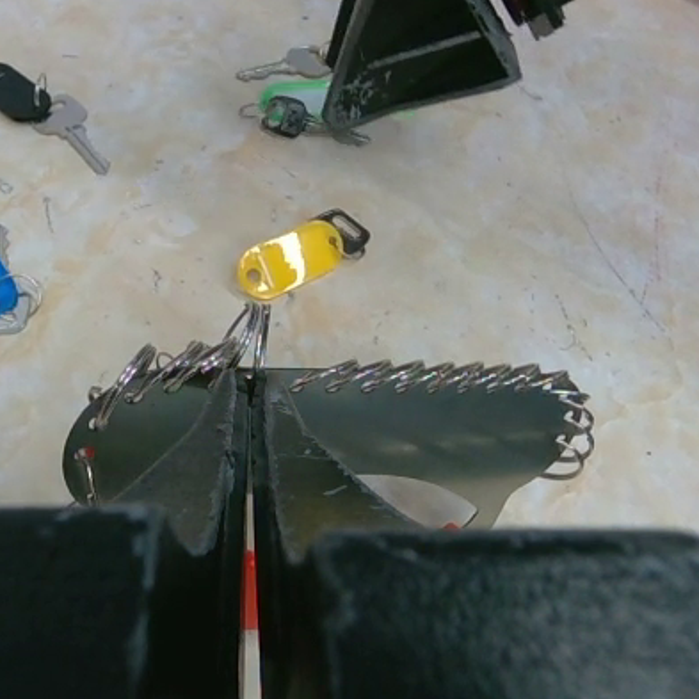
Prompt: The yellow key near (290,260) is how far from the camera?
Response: around 27.8 centimeters

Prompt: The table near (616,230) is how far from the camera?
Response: around 32.1 centimeters

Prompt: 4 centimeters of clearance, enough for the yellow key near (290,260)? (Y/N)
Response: Y

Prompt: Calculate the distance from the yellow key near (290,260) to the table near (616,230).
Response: around 16.1 centimeters

